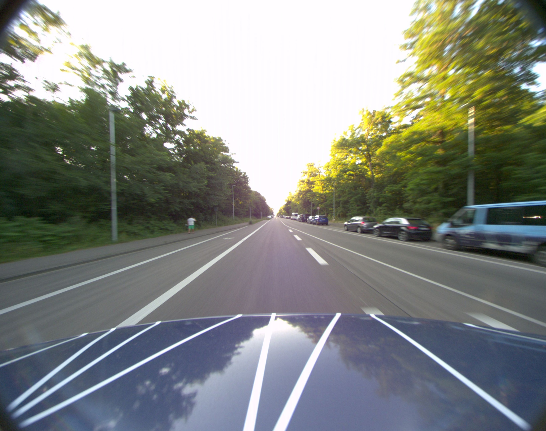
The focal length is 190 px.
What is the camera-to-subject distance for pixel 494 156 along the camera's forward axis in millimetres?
12395

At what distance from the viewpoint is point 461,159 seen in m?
13.2

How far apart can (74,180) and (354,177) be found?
36.2 meters

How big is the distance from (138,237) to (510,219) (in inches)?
771

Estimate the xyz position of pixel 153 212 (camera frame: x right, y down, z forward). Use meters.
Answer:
(-10.80, -0.48, 17.21)

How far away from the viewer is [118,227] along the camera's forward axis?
13.8 metres

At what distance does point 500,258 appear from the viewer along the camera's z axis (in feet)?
24.9

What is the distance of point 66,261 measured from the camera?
7.89 m

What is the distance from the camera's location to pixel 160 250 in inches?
425

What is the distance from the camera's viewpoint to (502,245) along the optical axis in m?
6.57

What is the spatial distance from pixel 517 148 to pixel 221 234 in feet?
74.2

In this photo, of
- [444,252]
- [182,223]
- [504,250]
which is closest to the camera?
[504,250]

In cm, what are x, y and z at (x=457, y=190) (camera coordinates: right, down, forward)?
(1527, -229, 1594)

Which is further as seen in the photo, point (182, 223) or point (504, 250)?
point (182, 223)

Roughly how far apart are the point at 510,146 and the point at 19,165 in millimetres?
28513

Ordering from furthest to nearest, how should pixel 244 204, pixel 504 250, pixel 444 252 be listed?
pixel 244 204, pixel 444 252, pixel 504 250

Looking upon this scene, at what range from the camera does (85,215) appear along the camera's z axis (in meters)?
12.4

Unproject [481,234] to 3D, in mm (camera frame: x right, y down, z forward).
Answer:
(7786, 642, 7183)

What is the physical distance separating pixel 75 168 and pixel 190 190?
7103 millimetres

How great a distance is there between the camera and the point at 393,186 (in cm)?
2383

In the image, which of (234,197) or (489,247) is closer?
(489,247)

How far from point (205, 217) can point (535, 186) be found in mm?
31191

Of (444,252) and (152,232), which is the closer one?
(444,252)
